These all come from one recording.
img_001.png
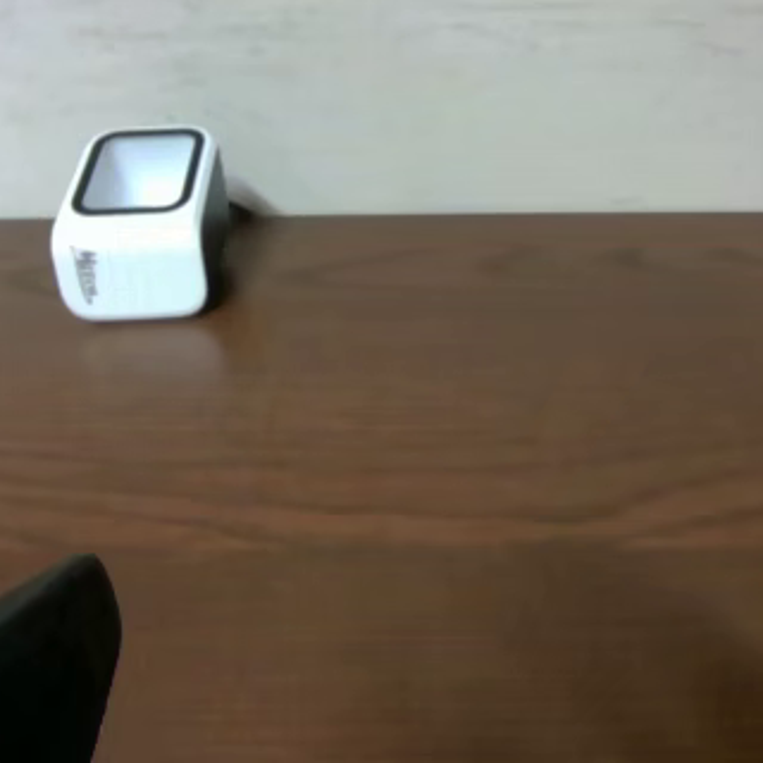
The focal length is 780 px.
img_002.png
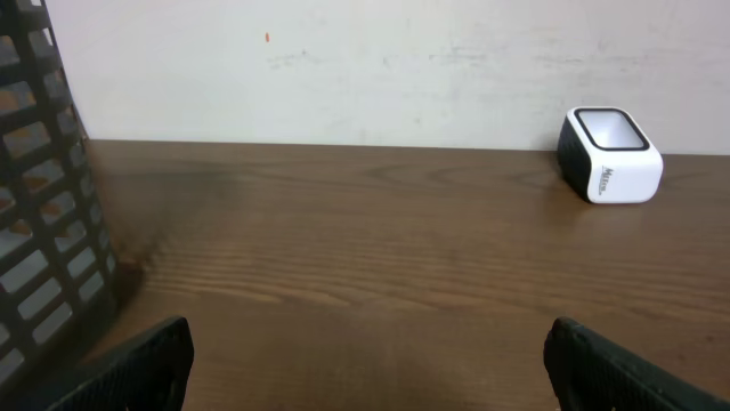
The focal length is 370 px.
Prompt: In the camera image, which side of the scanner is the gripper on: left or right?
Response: left

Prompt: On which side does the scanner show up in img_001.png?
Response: left

